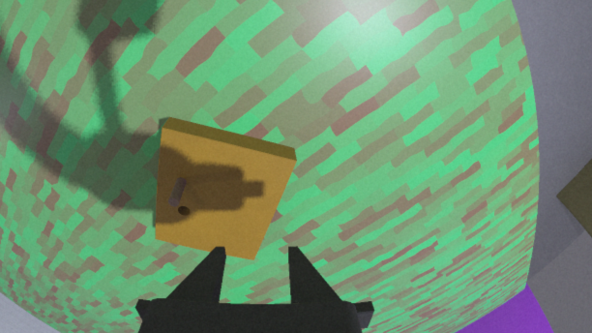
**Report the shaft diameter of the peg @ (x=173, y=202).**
0.7 centimetres

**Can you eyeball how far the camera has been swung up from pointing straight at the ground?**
34 deg

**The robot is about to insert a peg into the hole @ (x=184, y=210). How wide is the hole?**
1.0 centimetres

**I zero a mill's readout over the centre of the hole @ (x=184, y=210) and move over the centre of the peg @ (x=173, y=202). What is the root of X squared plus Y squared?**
2.8 centimetres

